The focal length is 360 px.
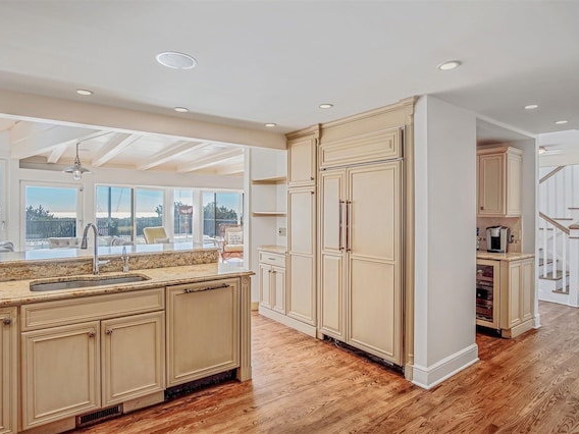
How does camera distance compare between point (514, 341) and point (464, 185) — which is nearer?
point (464, 185)

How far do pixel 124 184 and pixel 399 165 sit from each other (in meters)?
7.23

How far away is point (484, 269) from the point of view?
427 centimetres

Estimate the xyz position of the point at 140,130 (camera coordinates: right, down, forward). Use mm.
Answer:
(-1404, -811, 3433)

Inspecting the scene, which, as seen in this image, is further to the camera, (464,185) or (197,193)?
(197,193)

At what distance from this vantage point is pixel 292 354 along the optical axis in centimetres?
364

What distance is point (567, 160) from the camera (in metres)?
6.27

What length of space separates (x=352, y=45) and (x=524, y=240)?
12.4 ft

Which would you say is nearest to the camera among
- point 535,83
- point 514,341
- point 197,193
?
point 535,83

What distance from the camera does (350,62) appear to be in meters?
2.30

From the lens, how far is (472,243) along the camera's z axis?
134 inches

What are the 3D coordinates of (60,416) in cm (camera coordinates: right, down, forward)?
(-145, 126, 232)

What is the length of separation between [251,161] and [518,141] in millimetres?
3526

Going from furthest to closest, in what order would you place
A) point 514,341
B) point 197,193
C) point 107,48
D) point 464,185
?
1. point 197,193
2. point 514,341
3. point 464,185
4. point 107,48

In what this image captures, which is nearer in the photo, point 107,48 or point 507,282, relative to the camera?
point 107,48

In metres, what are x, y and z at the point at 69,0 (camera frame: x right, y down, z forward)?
(-0.99, -0.97, 1.64)

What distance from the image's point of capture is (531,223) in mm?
4422

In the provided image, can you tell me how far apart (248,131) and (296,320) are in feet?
7.57

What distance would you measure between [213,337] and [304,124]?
94.2 inches

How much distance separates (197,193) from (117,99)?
7.00 m

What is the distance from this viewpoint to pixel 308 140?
4153mm

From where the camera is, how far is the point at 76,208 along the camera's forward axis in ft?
26.5

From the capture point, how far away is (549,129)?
4097 mm
